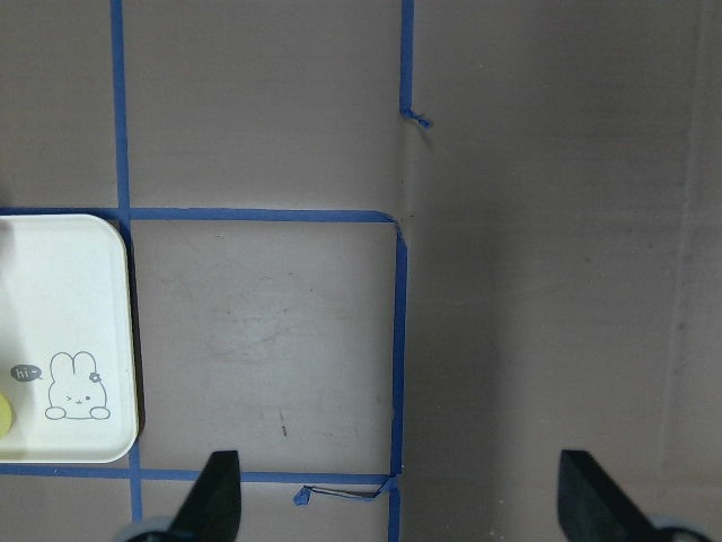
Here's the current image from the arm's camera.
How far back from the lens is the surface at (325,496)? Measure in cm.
48.4 cm
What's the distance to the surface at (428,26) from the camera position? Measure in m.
0.429 m
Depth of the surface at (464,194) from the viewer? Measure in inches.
17.5 in
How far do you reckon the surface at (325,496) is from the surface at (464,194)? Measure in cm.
30.1 cm
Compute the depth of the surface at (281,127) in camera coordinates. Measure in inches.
17.4 in
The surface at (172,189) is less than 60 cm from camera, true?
yes
